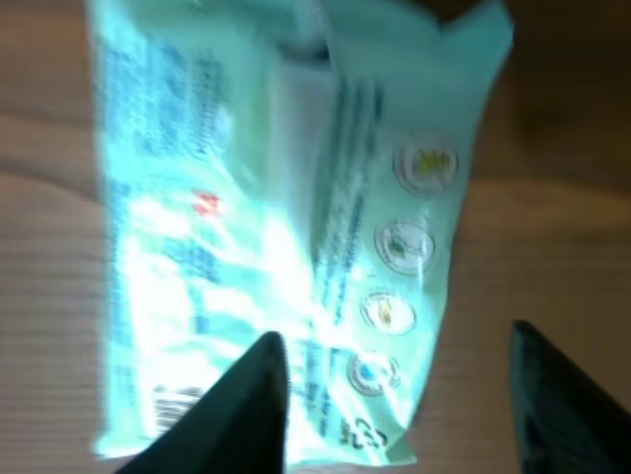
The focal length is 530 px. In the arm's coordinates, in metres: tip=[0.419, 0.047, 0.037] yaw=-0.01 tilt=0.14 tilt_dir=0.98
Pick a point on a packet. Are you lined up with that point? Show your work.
Packet: pixel (291, 91)
Going straight down, the gripper lands at: (374, 275)
Gap right in the picture: about -0.018 m
Gap up in the picture: about 0.046 m
Picture right, in the arm's axes = (cos(yaw), sin(yaw)) = (cos(-0.01), sin(-0.01)) = (1.000, -0.010)
Picture up, in the arm's axes = (-sin(yaw), cos(yaw)) = (0.010, 1.000)
Move = gap right * picture right + gap up * picture up = -0.018 * (1.000, -0.010) + 0.046 * (0.010, 1.000) = (-0.018, 0.046) m
Target = tip + move = (0.419, 0.047) + (-0.018, 0.046) = (0.401, 0.093) m
Length of the move = sqrt((-0.018)^2 + 0.046^2) = 0.049 m
Lined up (within 0.02 m)? 0.049 >= 0.02, so no
